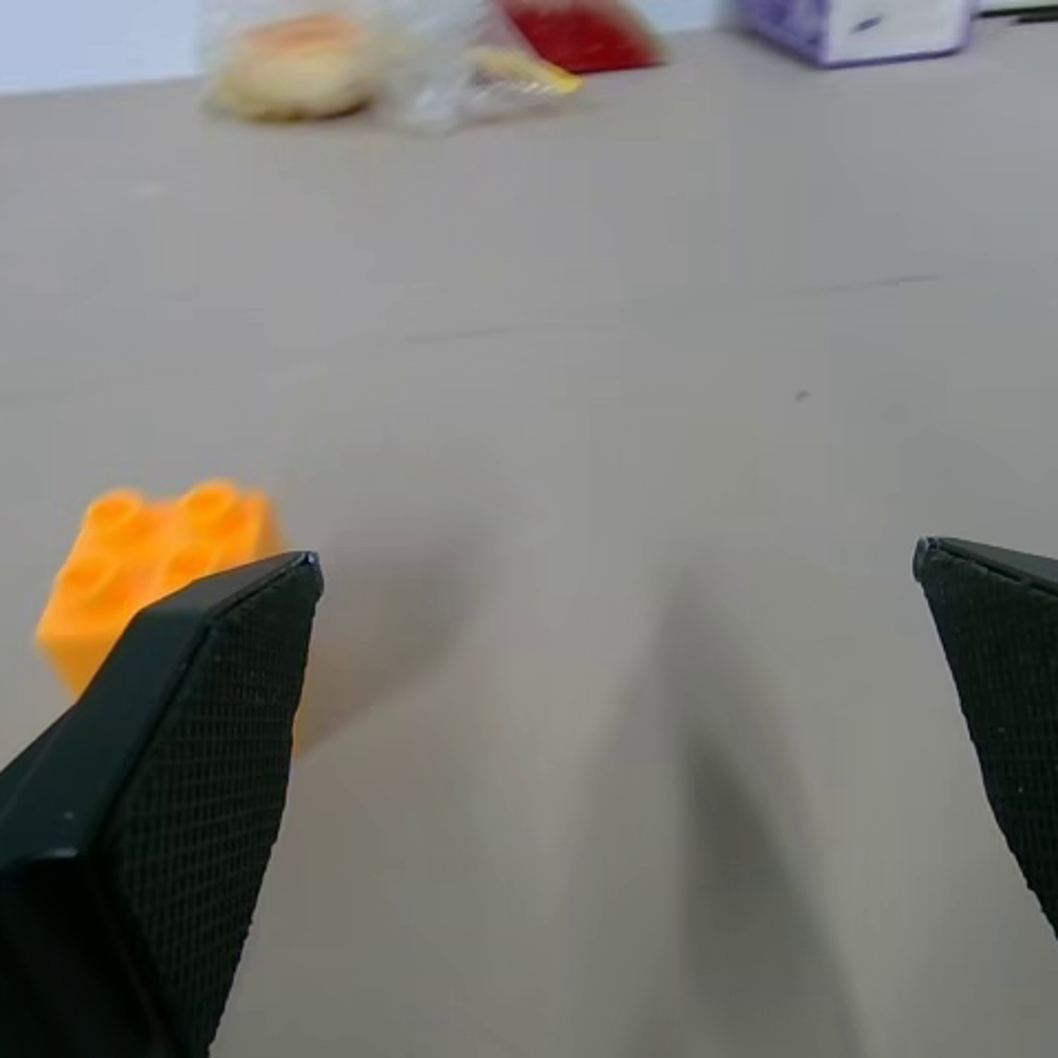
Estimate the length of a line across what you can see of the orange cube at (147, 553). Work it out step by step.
Actual size ≈ 4.0 cm
Endpoints: (35, 634), (241, 487)
Size in pixels = √((241 - 35)² + (634 - 487)²) = 253 px
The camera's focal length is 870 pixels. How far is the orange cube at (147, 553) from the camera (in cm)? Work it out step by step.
Depth = focal length × actual size / size in pixels = 870 × 4.0 / 253 = 13.8 cm
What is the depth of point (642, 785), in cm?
15.1
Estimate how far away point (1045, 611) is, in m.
0.08
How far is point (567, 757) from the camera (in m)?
0.16
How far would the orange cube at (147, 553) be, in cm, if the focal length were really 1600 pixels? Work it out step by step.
Depth = focal length × actual size / size in pixels = 1600 × 4.0 / 253 = 25.3 cm
